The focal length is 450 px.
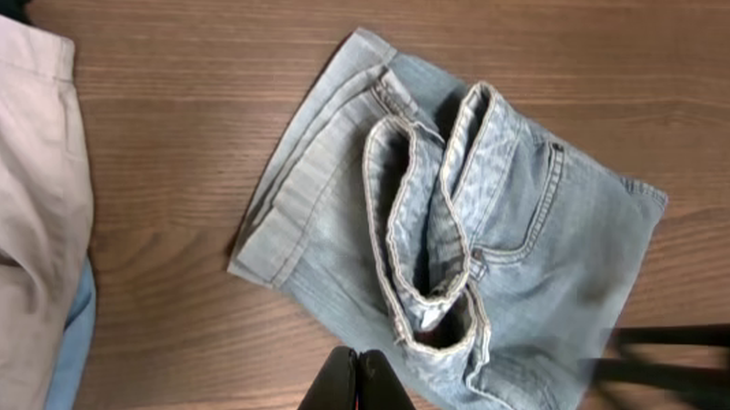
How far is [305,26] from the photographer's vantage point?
12.75 inches

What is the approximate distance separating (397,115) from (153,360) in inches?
9.53

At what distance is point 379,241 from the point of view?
0.298m

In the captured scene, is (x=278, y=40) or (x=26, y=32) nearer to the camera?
(x=26, y=32)

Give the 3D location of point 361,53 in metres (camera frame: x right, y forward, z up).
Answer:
(-0.003, 0.330, 0.112)

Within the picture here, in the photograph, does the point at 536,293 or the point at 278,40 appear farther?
the point at 536,293

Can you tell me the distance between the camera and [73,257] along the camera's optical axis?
267mm

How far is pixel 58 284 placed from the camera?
0.254 metres

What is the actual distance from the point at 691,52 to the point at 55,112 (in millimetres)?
519

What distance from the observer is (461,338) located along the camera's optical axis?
0.984 ft

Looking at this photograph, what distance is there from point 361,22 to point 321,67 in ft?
0.152

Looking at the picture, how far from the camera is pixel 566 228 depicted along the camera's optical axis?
0.364 metres

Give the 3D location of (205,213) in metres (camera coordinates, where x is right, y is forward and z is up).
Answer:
(-0.112, 0.311, -0.006)

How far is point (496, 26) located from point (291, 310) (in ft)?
0.910

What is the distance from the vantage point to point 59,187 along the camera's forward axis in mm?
270

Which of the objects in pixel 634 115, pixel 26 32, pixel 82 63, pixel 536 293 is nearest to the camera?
pixel 26 32

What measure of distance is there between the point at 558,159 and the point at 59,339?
0.372 meters

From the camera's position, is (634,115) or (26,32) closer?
(26,32)

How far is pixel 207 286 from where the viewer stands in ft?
1.023

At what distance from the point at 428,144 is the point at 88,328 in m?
0.257

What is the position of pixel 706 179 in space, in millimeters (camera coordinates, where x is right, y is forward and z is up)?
(325, 422, 24)

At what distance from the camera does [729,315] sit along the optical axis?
1.428ft

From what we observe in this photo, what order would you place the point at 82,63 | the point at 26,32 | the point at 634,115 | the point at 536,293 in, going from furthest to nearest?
the point at 634,115
the point at 536,293
the point at 82,63
the point at 26,32
